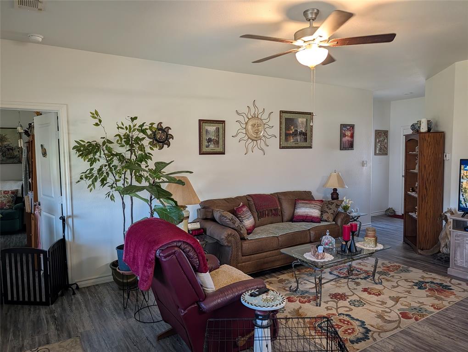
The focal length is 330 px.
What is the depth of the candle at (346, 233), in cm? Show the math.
Edges: (346, 224), (346, 241)
Actual size ≈ 19.1 cm
Apparent size = 241 − 224 = 17 px
Distance from the camera = focal length × actual size / apparent size = 330 × 19.1 / 17 = 370.8 cm
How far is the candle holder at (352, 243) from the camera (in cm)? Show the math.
Edges: (353, 221), (353, 253)
Actual size ≈ 35.3 cm
Apparent size = 253 − 221 = 32 px
Distance from the camera = focal length × actual size / apparent size = 330 × 35.3 / 32 = 364.0 cm
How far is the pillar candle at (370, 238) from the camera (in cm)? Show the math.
Edges: (370, 226), (370, 247)
Actual size ≈ 24.3 cm
Apparent size = 247 − 226 = 21 px
Distance from the camera = focal length × actual size / apparent size = 330 × 24.3 / 21 = 381.9 cm
